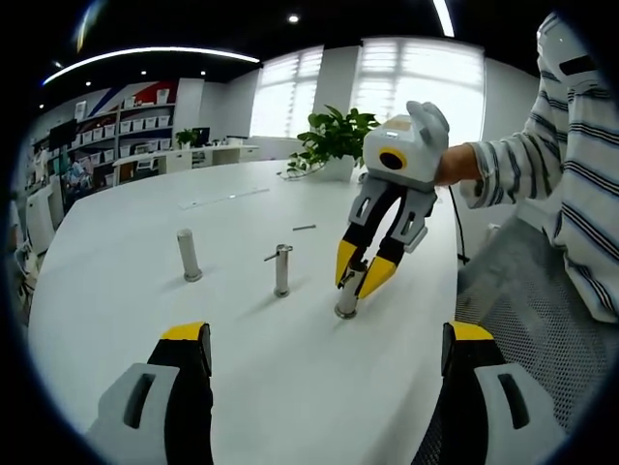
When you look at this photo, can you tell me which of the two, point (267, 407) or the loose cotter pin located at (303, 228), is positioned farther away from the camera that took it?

loose cotter pin located at (303, 228)

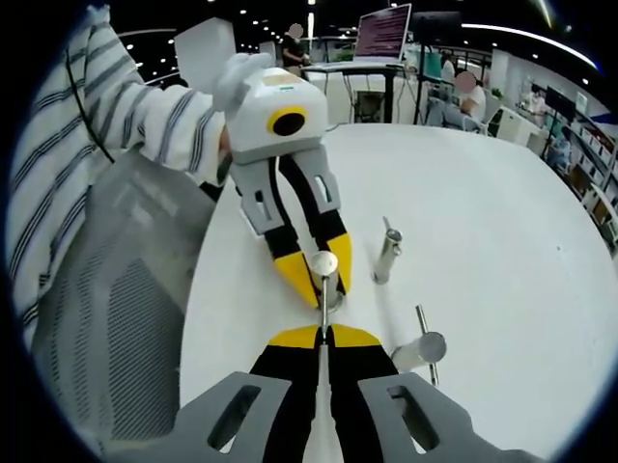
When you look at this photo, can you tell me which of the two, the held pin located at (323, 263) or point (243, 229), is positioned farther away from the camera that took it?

point (243, 229)

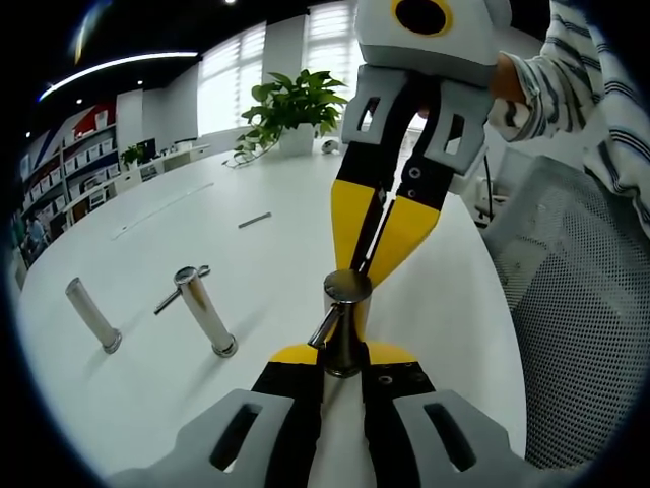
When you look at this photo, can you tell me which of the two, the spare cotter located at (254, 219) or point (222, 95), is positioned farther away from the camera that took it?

point (222, 95)

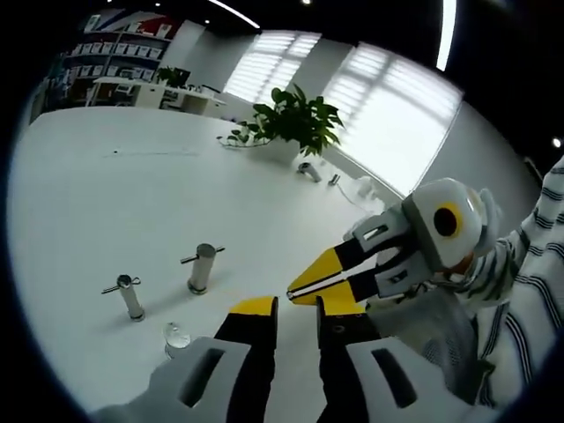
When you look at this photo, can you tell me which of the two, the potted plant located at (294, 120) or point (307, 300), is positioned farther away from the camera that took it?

potted plant located at (294, 120)

